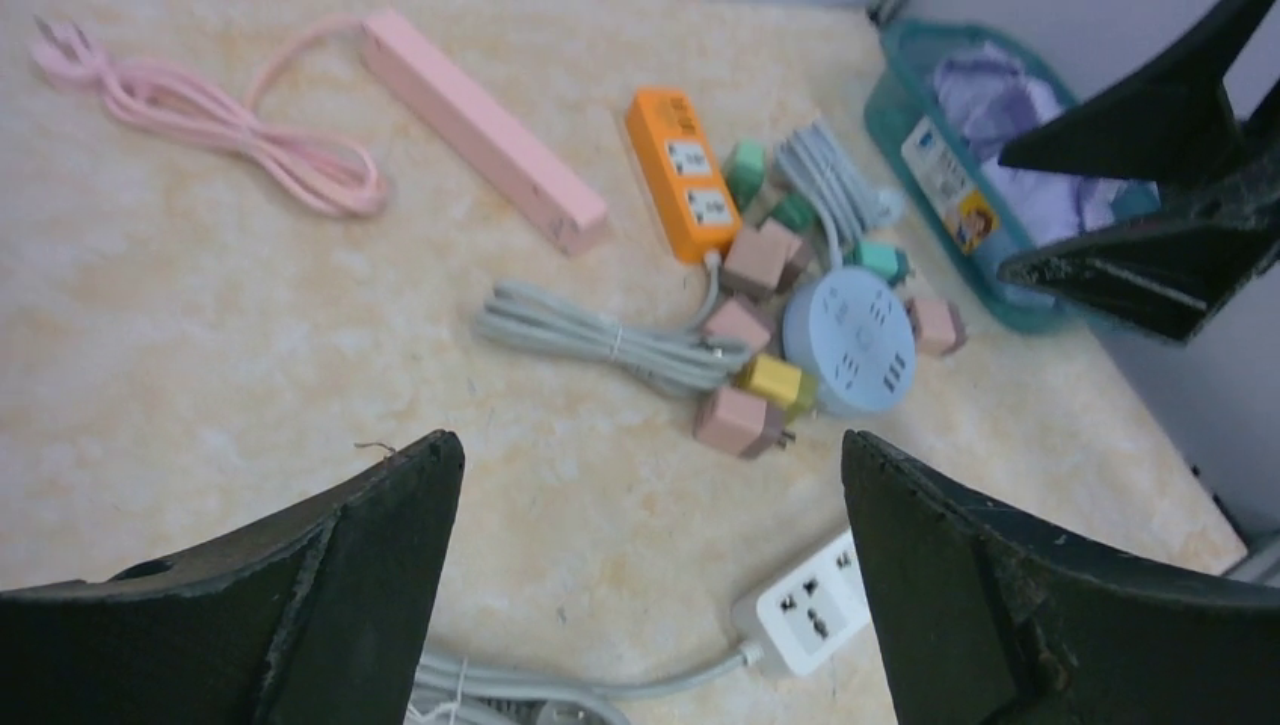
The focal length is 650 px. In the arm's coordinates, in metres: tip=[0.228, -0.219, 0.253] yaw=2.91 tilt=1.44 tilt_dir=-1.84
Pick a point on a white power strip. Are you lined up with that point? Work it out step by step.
White power strip: pixel (802, 612)
Going straight down, the gripper lands at: (506, 628)
Offset right in the picture ≈ 0.160 m
Offset up in the picture ≈ 0.013 m
Picture right, in the arm's axes = (cos(yaw), sin(yaw)) = (cos(2.91), sin(2.91)) = (-0.973, 0.230)
Picture up, in the arm's axes = (-sin(yaw), cos(yaw)) = (-0.230, -0.973)
Move = offset right × picture right + offset up × picture up = 0.160 × (-0.973, 0.230) + 0.013 × (-0.230, -0.973) = (-0.159, 0.024) m
Goal = tip + move = (0.228, -0.219) + (-0.159, 0.024) = (0.069, -0.195) m
Length of the move = √((-0.159)² + 0.024²) = 0.161 m
Lined up (within 0.02 m)? 0.161 ≥ 0.02, so no
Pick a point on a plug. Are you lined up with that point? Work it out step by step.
Plug: pixel (770, 378)
Going straight down, the gripper lands at: (506, 628)
Offset right in the picture ≈ 0.146 m
Offset up in the picture ≈ 0.156 m
Picture right, in the arm's axes = (cos(yaw), sin(yaw)) = (cos(2.91), sin(2.91)) = (-0.973, 0.230)
Picture up, in the arm's axes = (-sin(yaw), cos(yaw)) = (-0.230, -0.973)
Move = offset right × picture right + offset up × picture up = 0.146 × (-0.973, 0.230) + 0.156 × (-0.230, -0.973) = (-0.178, -0.118) m
Goal = tip + move = (0.228, -0.219) + (-0.178, -0.118) = (0.050, -0.337) m
Length of the move = √((-0.178)² + (-0.118)²) = 0.214 m
Lined up (within 0.02 m)? 0.214 ≥ 0.02, so no
